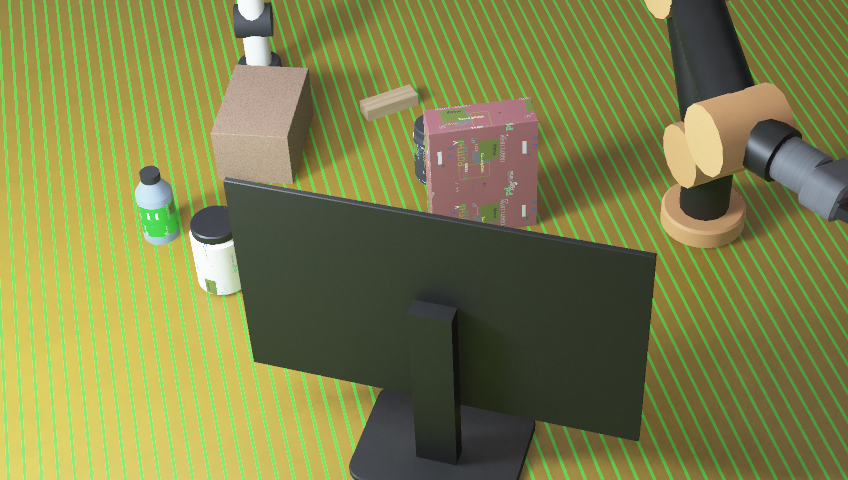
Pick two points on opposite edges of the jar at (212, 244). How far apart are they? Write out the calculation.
Actual size ≈ 13.2 cm
Endpoints: (206, 207), (221, 294)
Size in the image = √((221 − 206)² + (294 − 207)²) = 88 px
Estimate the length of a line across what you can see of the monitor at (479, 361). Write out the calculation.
Actual size ≈ 51.1 cm
Endpoints: (247, 320), (643, 390)
Size in the image = √((643 − 247)² + (390 − 320)²) = 402 px
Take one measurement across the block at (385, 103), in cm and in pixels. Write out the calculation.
Actual size ≈ 9.9 cm
Endpoints: (361, 112), (416, 93)
Size in the image = √((416 − 361)² + (112 − 93)²) = 58 px
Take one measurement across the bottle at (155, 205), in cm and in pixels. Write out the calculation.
Actual size ≈ 5.5 cm
Endpoints: (138, 209), (174, 201)
Size in the image = √((174 − 138)² + (209 − 201)²) = 37 px
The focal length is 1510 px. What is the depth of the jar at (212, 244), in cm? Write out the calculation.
Depth = focal length × actual size ÷ size in the image = 1510 × 13.2 ÷ 88 = 226.5 cm
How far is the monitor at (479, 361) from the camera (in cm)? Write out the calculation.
Depth = focal length × actual size ÷ size in the image = 1510 × 51.1 ÷ 402 = 191.9 cm
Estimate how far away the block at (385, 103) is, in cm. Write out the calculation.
Depth = focal length × actual size ÷ size in the image = 1510 × 9.9 ÷ 58 = 257.7 cm
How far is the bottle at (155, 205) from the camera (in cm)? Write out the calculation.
Depth = focal length × actual size ÷ size in the image = 1510 × 5.5 ÷ 37 = 224.5 cm
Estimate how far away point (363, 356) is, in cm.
192.1
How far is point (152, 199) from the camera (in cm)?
225.7
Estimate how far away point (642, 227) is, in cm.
230.4
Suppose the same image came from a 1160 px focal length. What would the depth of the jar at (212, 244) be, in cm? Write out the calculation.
Depth = focal length × actual size ÷ size in the image = 1160 × 13.2 ÷ 88 = 174.0 cm
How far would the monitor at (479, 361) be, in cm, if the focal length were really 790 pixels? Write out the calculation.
Depth = focal length × actual size ÷ size in the image = 790 × 51.1 ÷ 402 = 100.4 cm
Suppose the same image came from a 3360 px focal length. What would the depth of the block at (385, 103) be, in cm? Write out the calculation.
Depth = focal length × actual size ÷ size in the image = 3360 × 9.9 ÷ 58 = 573.5 cm
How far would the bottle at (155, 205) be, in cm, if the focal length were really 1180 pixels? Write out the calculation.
Depth = focal length × actual size ÷ size in the image = 1180 × 5.5 ÷ 37 = 175.4 cm
